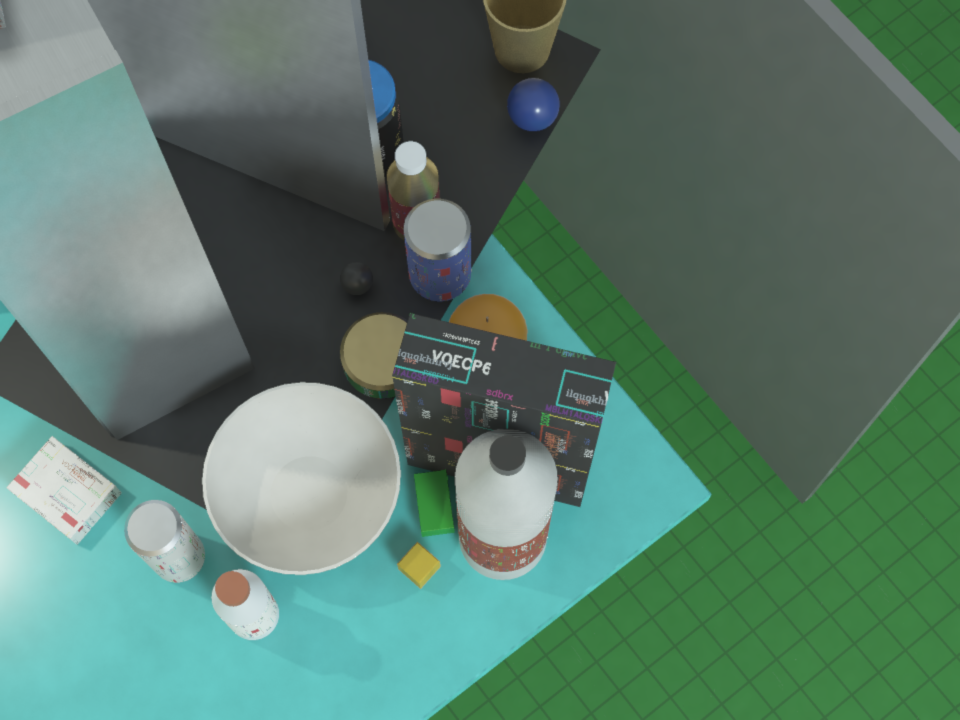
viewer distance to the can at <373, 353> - 158 centimetres
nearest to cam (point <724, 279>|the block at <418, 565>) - The block at <418, 565>
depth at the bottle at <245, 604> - 141 centimetres
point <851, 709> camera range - 233 centimetres
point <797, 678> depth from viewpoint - 235 centimetres
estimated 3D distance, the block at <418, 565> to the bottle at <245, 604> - 19 centimetres
